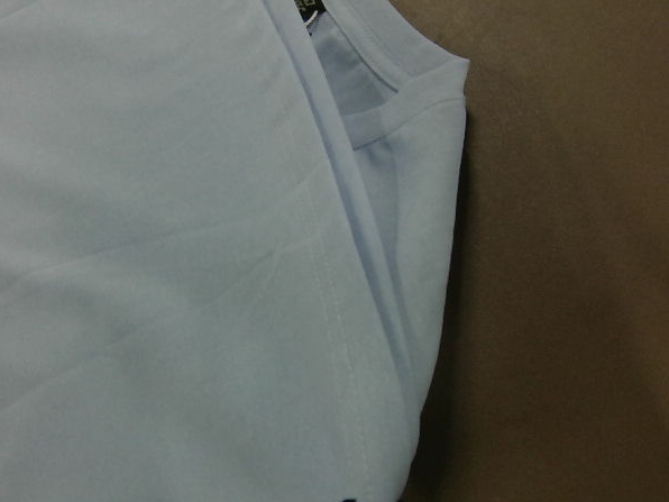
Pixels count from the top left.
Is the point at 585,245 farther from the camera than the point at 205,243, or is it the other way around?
The point at 205,243, it's more distant.
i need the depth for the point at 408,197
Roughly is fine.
Depth: 222 mm.
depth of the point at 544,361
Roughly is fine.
Somewhere near 191 mm.
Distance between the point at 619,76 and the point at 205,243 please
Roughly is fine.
Around 191 mm, point to point.
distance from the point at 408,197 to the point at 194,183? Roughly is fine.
I get 106 mm.
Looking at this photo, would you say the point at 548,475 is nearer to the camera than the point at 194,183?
yep
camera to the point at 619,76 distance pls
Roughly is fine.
The point at 619,76 sits about 207 mm away.
